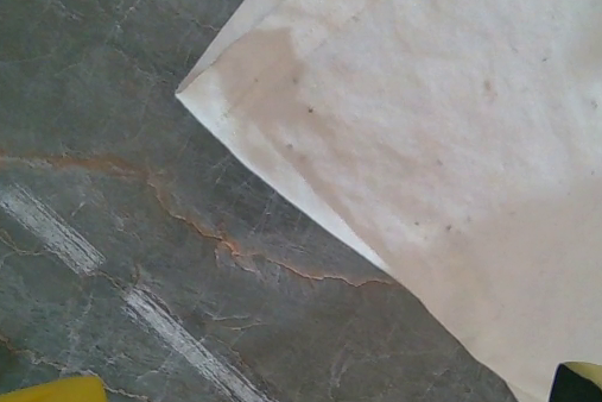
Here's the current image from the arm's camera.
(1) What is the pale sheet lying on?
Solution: The pale sheet is lying on a grey-green, stone-like surface.
(2) How far would the fingers have to move in a straight line to touch the point at (481, 130)?
Solution: About 131 millimeters
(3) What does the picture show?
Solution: A pale, stained piece of cloth-like material lies on a grey-green stone-like surface with rusty veins and white streaks, with bits of yellow at the bottom edge.
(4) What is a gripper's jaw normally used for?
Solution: Grasping and holding things
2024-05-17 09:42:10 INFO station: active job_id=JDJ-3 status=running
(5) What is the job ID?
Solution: The job ID is JDJ-3.
